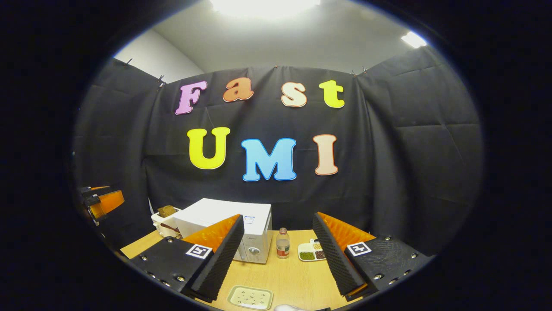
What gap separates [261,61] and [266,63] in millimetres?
68

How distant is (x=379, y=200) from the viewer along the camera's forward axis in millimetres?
673

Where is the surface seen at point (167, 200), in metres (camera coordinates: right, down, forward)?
(-0.832, 0.364, 0.767)

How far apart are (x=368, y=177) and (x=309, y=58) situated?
1.695 m

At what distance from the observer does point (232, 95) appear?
881 mm

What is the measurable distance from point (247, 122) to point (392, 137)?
959 mm

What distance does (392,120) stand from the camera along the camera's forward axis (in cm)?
61.1

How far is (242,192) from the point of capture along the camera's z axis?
2.854 ft

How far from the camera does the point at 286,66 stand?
920mm

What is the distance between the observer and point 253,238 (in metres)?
0.414

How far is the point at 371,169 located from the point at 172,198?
151.1cm

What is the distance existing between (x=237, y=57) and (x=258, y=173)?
181.9 centimetres

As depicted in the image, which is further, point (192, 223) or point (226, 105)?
point (226, 105)

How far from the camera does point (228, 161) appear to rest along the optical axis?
87.4 cm

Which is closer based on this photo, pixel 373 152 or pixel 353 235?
pixel 353 235

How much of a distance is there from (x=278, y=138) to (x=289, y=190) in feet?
1.279

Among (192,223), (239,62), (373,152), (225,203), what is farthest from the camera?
(239,62)

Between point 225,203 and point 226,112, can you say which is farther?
point 226,112

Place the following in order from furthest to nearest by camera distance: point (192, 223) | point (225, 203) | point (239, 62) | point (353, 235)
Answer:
1. point (239, 62)
2. point (225, 203)
3. point (192, 223)
4. point (353, 235)

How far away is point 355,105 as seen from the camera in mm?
895

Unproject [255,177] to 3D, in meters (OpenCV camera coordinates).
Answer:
(-0.136, 0.139, 0.870)

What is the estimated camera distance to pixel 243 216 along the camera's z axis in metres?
0.527

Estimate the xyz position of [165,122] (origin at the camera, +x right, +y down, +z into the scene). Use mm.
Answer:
(-872, -322, 790)
